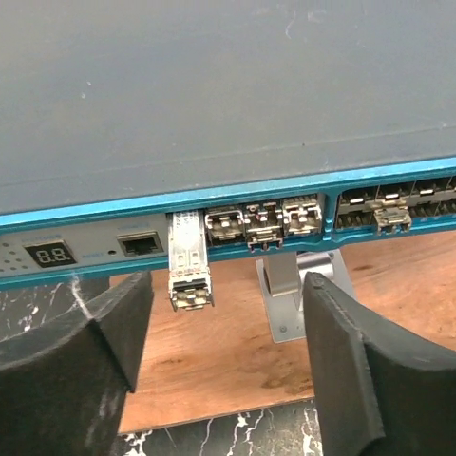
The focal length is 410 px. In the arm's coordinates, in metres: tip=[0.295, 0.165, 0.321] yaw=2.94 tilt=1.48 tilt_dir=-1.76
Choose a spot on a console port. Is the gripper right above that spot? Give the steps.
Console port: at (141, 244)
Spot straight below the gripper: (256, 427)
Gap right in the picture ~ -0.035 m
Gap up in the picture ~ 0.020 m
Picture right, in the arm's axes = (cos(yaw), sin(yaw)) = (cos(2.94), sin(2.94)) = (-0.980, 0.200)
Picture up, in the arm's axes = (-sin(yaw), cos(yaw)) = (-0.200, -0.980)
Move = gap right * picture right + gap up * picture up = -0.035 * (-0.980, 0.200) + 0.020 * (-0.200, -0.980) = (0.030, -0.027) m
Target = tip + move = (0.295, 0.165) + (0.030, -0.027) = (0.325, 0.138) m
Length of the move = sqrt(0.030**2 + (-0.027)**2) = 0.040 m
Lined up (within 0.02 m)? 0.040 >= 0.02, so no
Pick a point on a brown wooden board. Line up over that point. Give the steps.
Brown wooden board: at (217, 370)
Spot straight below the gripper: (256, 427)
Gap right in the picture ~ -0.038 m
Gap up in the picture ~ 0.051 m
Picture right, in the arm's axes = (cos(yaw), sin(yaw)) = (cos(2.94), sin(2.94)) = (-0.980, 0.200)
Picture up, in the arm's axes = (-sin(yaw), cos(yaw)) = (-0.200, -0.980)
Move = gap right * picture right + gap up * picture up = -0.038 * (-0.980, 0.200) + 0.051 * (-0.200, -0.980) = (0.027, -0.058) m
Target = tip + move = (0.295, 0.165) + (0.027, -0.058) = (0.322, 0.107) m
Length of the move = sqrt(0.027**2 + (-0.058)**2) = 0.064 m
Lined up before the move (within 0.02 m)? 0.064 >= 0.02, so no
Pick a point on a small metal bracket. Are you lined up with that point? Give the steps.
Small metal bracket: at (283, 268)
Spot straight below the gripper: (256, 427)
Gap right in the picture ~ 0.031 m
Gap up in the picture ~ 0.118 m
Picture right, in the arm's axes = (cos(yaw), sin(yaw)) = (cos(2.94), sin(2.94)) = (-0.980, 0.200)
Picture up, in the arm's axes = (-sin(yaw), cos(yaw)) = (-0.200, -0.980)
Move = gap right * picture right + gap up * picture up = 0.031 * (-0.980, 0.200) + 0.118 * (-0.200, -0.980) = (-0.054, -0.109) m
Target = tip + move = (0.295, 0.165) + (-0.054, -0.109) = (0.241, 0.056) m
Length of the move = sqrt((-0.054)**2 + (-0.109)**2) = 0.122 m
Lined up (within 0.02 m)? 0.122 >= 0.02, so no
